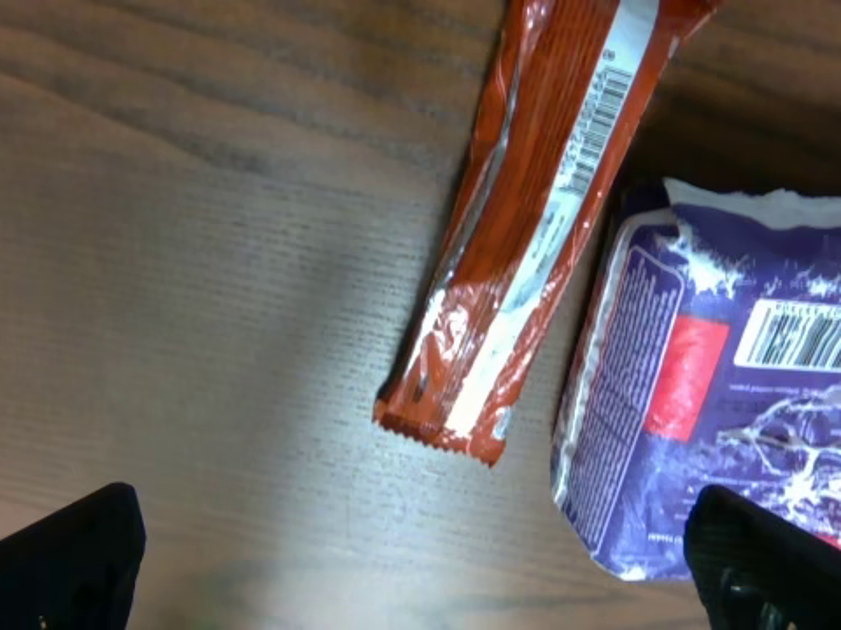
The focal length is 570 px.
Input: According to the camera on the gripper, do we move up or down to point at the orange-red snack packet seen at x=586, y=51?
(A) down
(B) up
Output: B
Input: Which direction and how far sideways to align the fingertips with the orange-red snack packet seen at x=586, y=51?
(A) right: 4.2 centimeters
(B) left: 4.2 centimeters
Output: A
Input: I need to know whether the purple packet seen at x=768, y=382 is less than 5 centimeters from the hand's fingertips.
(A) No
(B) Yes
Output: A
Input: Compute the distance along the gripper's forward axis from the finger tips to the orange-red snack packet seen at x=586, y=51.
(A) 33.7 centimeters
(B) 12.8 centimeters
(C) 20.8 centimeters
(D) 7.9 centimeters
Output: D
